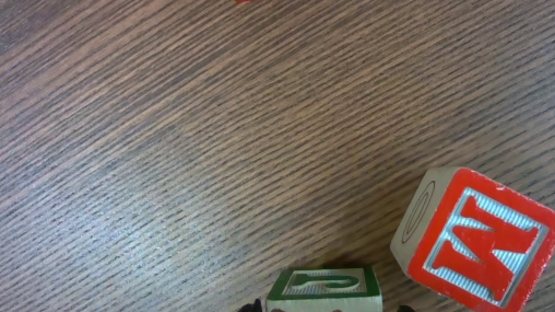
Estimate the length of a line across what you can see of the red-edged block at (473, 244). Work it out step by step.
True size ~ 3.0 cm
Edge pixels: (448, 296), (503, 185)
Size in pixels = sqrt((503 - 448)**2 + (296 - 185)**2) = 124 px
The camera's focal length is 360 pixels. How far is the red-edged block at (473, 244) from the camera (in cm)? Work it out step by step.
Distance = focal length * true size / size in pixels = 360 * 3.0 / 124 = 8.7 cm
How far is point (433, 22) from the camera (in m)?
0.111
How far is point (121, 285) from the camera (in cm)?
12.2
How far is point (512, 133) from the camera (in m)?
0.112
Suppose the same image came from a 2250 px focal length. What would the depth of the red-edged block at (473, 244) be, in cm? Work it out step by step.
Distance = focal length * true size / size in pixels = 2250 * 3.0 / 124 = 54.4 cm
